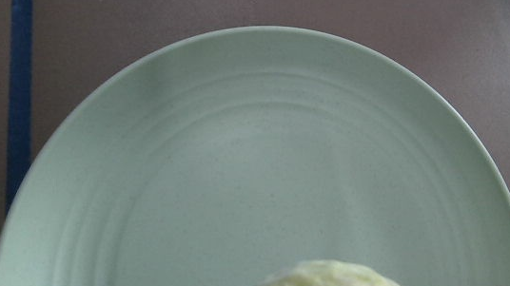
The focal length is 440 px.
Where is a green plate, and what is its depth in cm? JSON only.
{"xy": [251, 150], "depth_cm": 22.2}
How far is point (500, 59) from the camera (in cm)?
28.7
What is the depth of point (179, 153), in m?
0.210
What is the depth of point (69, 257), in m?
0.181
